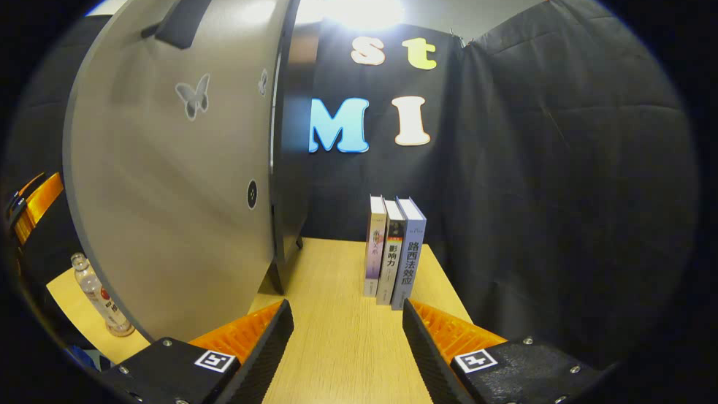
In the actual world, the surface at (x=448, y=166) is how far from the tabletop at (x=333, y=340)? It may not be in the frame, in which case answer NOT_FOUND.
35.9 in
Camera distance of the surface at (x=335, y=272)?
23.1 in
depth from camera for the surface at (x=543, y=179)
22.6 in
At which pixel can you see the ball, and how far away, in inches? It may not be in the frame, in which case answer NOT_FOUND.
NOT_FOUND
